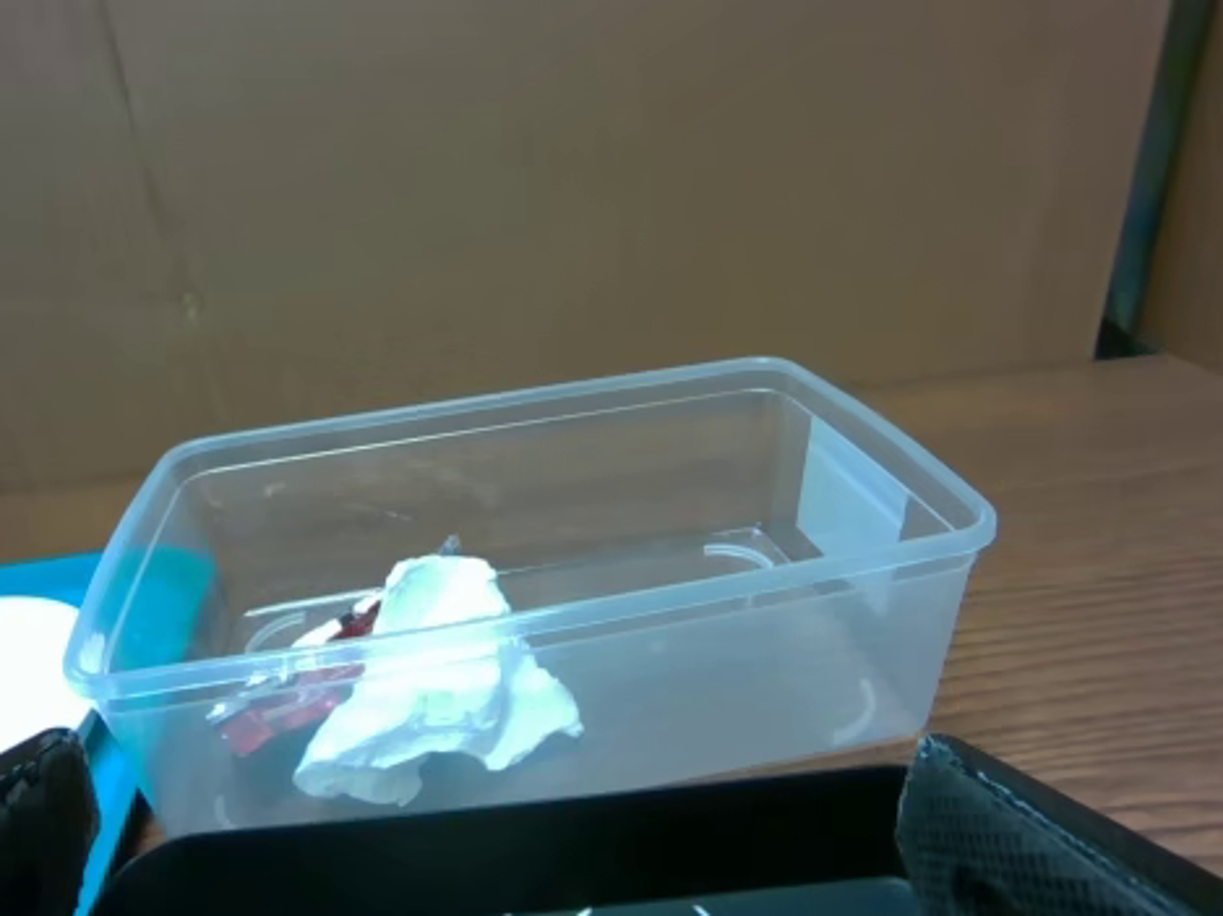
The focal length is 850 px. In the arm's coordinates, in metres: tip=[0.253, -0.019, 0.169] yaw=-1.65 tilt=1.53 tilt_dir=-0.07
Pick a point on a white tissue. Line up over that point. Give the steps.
White tissue: pixel (457, 700)
Where the gripper would land: below the image
Error right in the image ≈ -0.026 m
Error up in the image ≈ 0.150 m
Image right, in the arm's axes = (cos(yaw), sin(yaw)) = (cos(-1.65), sin(-1.65)) = (-0.079, -0.997)
Image up, in the arm's axes = (-sin(yaw), cos(yaw)) = (0.997, -0.079)
Move = error right × image right + error up × image up = -0.026 × (-0.079, -0.997) + 0.150 × (0.997, -0.079) = (0.152, 0.014) m
New position = tip + move = (0.253, -0.019) + (0.152, 0.014) = (0.405, -0.005) m
Distance to move = √(0.152² + 0.014²) = 0.153 m
Lined up already (within 0.02 m)? 0.153 ≥ 0.02, so no
